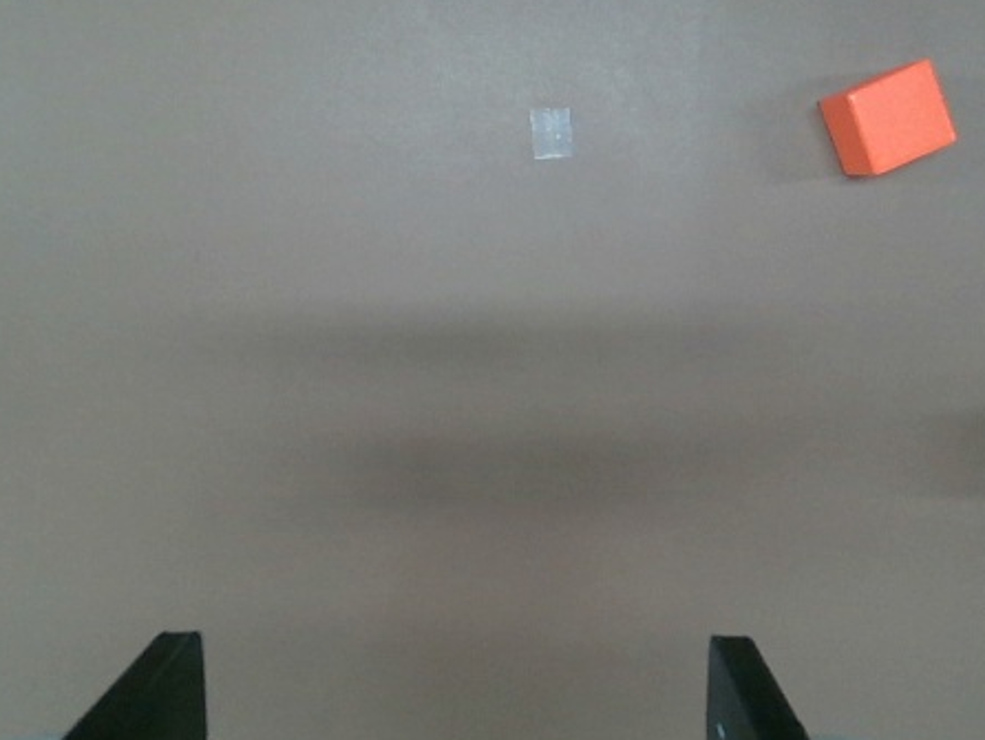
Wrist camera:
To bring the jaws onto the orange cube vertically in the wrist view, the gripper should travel 0.15 m up.
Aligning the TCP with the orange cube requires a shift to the right.
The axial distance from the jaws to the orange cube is 0.33 m.
